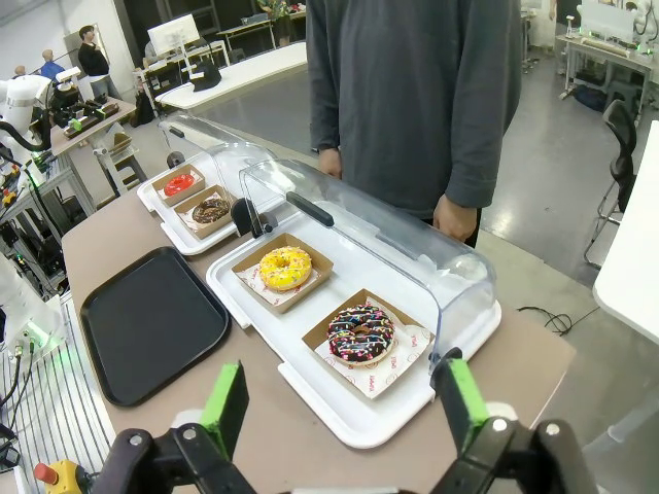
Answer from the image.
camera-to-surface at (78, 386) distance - 27.4 in
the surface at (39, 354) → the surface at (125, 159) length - 82.0 in
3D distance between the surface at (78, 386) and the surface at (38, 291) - 70.6 in
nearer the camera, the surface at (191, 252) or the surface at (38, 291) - The surface at (191, 252)
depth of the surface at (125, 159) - 95.8 in
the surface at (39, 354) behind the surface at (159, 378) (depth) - 8.6 in
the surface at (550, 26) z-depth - 149.6 in
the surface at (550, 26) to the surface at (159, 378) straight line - 226.6 in
